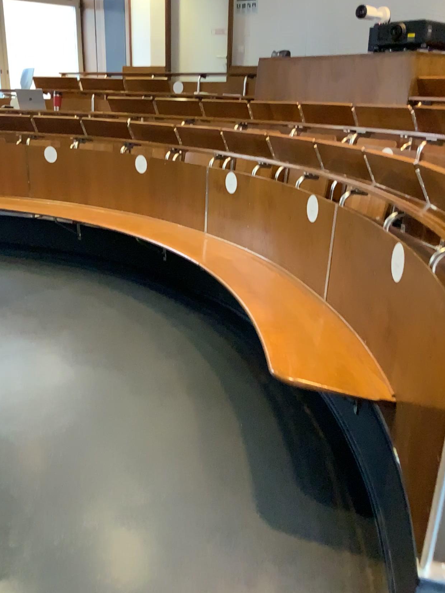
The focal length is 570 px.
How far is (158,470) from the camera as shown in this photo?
2.43 m

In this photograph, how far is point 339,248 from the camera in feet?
9.19

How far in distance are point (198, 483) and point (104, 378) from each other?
1.08 metres

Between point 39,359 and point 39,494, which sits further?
point 39,359

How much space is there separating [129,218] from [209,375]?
6.03 ft

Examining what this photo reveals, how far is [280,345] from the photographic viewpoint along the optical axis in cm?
250

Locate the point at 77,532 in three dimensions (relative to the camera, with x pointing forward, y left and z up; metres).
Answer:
(2.05, 0.52, -0.85)

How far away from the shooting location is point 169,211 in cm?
454

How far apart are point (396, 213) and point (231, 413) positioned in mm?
1279

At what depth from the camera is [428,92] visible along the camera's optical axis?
175 inches

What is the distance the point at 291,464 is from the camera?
2495mm

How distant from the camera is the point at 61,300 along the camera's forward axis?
14.4 feet

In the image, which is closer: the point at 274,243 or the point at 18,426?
the point at 18,426

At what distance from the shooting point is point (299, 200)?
3.24 metres

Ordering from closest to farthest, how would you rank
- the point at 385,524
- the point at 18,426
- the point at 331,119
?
the point at 385,524
the point at 18,426
the point at 331,119

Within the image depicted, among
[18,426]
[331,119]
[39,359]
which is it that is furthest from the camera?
[331,119]

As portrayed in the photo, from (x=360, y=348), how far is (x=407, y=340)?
0.57 metres

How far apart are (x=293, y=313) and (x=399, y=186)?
805 millimetres

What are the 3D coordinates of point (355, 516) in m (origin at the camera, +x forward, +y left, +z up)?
(2.20, -0.51, -0.84)

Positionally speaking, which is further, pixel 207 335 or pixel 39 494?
pixel 207 335

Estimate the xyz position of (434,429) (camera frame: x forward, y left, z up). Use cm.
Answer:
(152, -56, -35)

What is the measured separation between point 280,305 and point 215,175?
4.91 ft

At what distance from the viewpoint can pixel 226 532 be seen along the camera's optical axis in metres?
2.09
